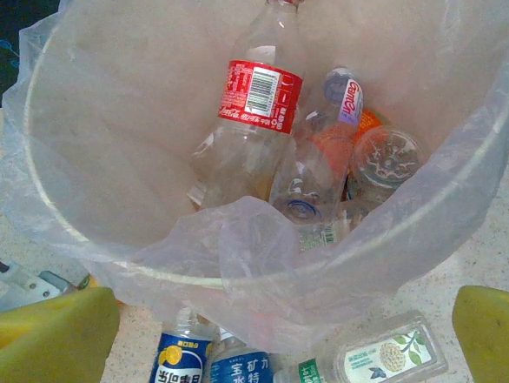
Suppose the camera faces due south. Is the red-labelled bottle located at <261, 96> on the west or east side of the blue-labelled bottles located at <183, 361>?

West.

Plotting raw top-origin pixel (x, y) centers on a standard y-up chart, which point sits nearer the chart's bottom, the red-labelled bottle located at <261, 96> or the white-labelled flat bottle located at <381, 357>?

The red-labelled bottle.

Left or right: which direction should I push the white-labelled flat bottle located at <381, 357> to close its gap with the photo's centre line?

Left.

